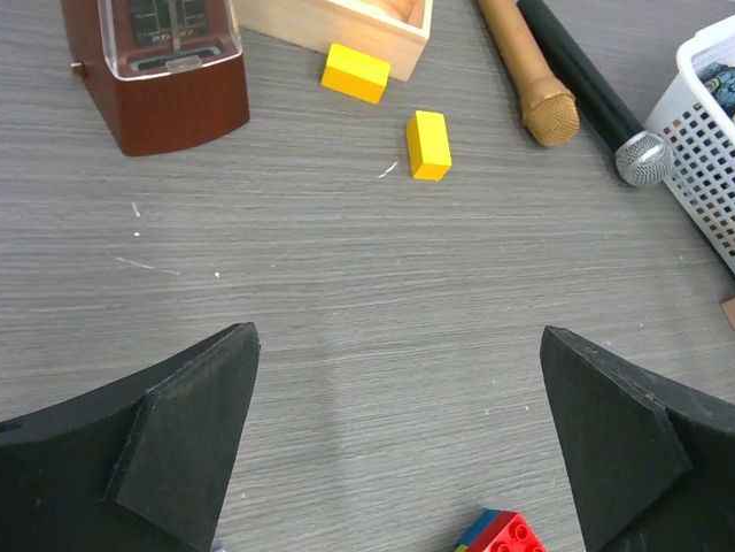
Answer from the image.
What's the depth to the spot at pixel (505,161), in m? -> 0.445 meters.
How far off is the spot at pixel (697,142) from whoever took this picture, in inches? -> 16.9 inches.
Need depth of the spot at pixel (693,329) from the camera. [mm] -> 439 millimeters.
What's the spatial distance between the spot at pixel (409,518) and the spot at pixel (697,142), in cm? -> 40.7 centimeters.
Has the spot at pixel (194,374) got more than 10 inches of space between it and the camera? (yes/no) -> No.
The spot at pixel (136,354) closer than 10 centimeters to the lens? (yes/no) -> No.
